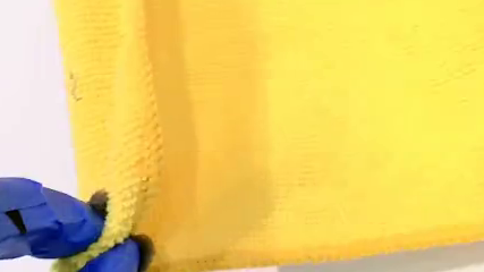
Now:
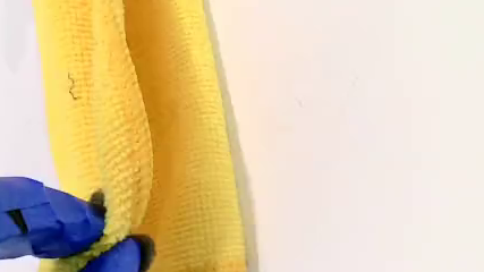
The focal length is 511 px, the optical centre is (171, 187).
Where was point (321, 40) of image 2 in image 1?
out of view
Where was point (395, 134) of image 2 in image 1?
out of view
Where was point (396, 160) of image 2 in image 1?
out of view
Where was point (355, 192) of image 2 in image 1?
out of view
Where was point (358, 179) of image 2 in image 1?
out of view
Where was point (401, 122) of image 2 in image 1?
out of view
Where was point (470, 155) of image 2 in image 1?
out of view
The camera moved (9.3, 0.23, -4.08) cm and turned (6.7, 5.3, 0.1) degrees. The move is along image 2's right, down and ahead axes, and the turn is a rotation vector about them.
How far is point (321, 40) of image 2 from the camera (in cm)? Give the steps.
In image 1: out of view, so can't triangulate
Depth ≈ 16.7 cm
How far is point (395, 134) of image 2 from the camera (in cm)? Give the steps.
In image 1: out of view, so can't triangulate
Depth ≈ 15.2 cm
